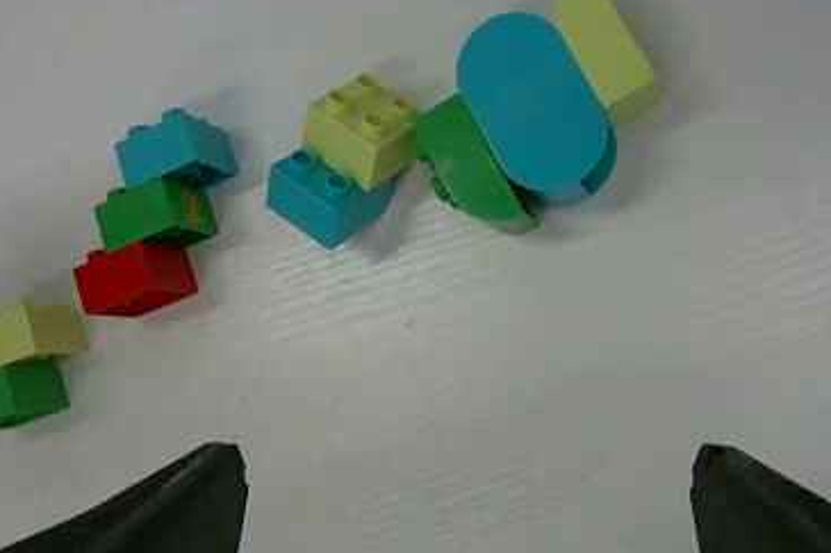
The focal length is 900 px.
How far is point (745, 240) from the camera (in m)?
0.305
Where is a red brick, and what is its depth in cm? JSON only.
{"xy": [133, 276], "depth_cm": 33.1}
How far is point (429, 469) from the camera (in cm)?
33.2
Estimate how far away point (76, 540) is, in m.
0.101
